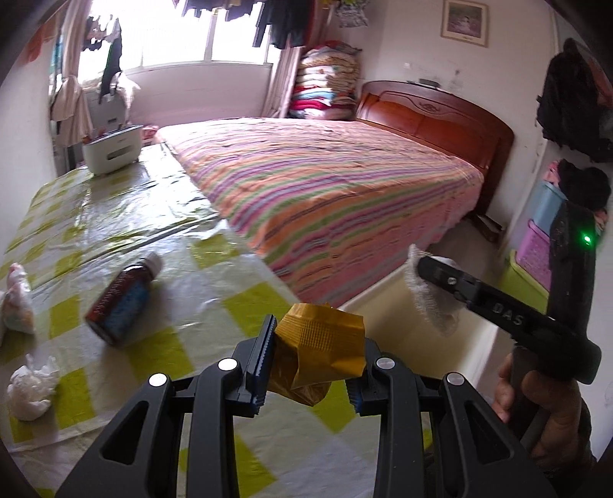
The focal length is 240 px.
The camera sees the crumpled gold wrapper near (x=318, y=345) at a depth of 8.0 cm.
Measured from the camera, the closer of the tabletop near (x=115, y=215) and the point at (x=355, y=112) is the tabletop near (x=115, y=215).
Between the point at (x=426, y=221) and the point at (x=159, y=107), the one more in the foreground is the point at (x=426, y=221).
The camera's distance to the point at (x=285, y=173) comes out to 50.7 cm.
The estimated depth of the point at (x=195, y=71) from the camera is 170.4 cm.
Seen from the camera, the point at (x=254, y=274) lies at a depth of 26.2 cm.
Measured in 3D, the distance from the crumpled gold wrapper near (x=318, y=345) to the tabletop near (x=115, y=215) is 44.5 cm.
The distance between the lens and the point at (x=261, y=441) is 12.8 cm.
